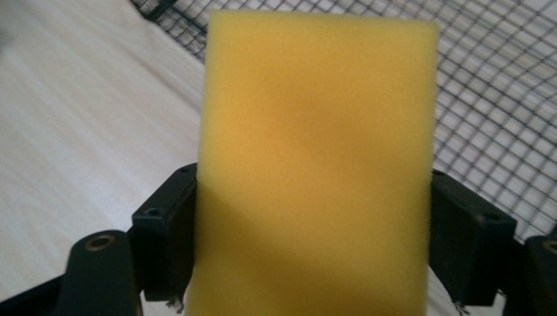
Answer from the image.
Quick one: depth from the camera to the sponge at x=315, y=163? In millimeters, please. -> 81 millimeters
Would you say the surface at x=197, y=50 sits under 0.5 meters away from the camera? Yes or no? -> yes
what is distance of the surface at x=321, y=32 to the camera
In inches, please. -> 3.2 inches
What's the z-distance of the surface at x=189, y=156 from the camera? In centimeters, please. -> 23.1 centimeters
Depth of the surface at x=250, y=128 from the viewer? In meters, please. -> 0.081 meters
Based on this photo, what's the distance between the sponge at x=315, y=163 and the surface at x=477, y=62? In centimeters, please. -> 22.5 centimeters
